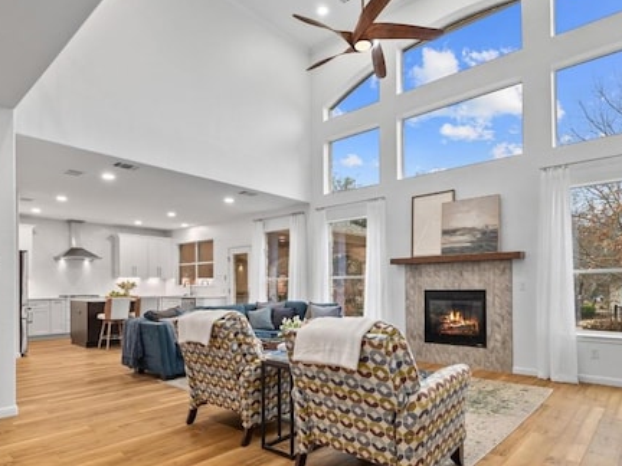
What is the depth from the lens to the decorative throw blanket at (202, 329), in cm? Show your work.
Edge pixels: (177, 342), (229, 310)
Physical span across the view ~ 45.2 cm
Span in the image = sqrt((229 - 177)**2 + (342 - 310)**2) = 61 px
Focal length ~ 410 px
Distance = focal length * physical span / span in the image = 410 * 45.2 / 61 = 303.8 cm
